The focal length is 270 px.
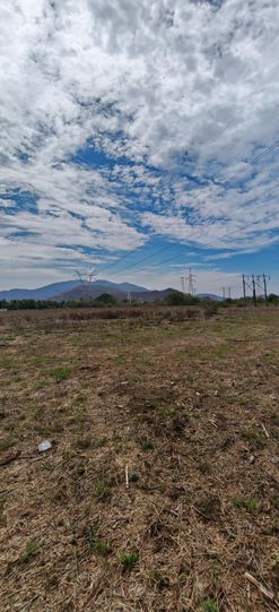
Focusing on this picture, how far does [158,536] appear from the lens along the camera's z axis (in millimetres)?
2416

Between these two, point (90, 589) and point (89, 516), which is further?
point (89, 516)

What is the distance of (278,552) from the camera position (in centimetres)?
219

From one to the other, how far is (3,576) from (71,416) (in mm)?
2786

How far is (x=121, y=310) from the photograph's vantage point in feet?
102

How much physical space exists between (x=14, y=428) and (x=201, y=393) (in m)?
3.62

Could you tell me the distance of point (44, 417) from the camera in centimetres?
499

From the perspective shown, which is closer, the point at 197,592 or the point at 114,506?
the point at 197,592

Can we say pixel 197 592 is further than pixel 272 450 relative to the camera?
No

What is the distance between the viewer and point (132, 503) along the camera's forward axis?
111 inches

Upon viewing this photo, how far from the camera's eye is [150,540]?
2.38 m

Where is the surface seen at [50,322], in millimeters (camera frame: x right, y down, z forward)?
(-7620, 1686, 23303)

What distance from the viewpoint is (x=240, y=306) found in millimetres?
54709

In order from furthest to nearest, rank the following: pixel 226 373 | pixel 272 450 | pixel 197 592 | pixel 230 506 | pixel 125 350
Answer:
pixel 125 350 > pixel 226 373 > pixel 272 450 > pixel 230 506 > pixel 197 592

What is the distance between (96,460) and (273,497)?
83.6 inches

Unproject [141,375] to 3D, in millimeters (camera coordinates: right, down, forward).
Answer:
(79, 1955, 7337)

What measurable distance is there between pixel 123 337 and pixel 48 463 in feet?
35.3

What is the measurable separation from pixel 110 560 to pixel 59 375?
18.7 feet

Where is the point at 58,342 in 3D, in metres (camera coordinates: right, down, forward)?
(-4.06, 1.95, 13.67)

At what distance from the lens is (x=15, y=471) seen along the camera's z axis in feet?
11.6

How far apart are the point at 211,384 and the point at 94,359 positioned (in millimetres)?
4687

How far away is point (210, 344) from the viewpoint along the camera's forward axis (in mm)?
11431

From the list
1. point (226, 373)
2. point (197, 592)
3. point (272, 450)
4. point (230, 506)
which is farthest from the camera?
point (226, 373)
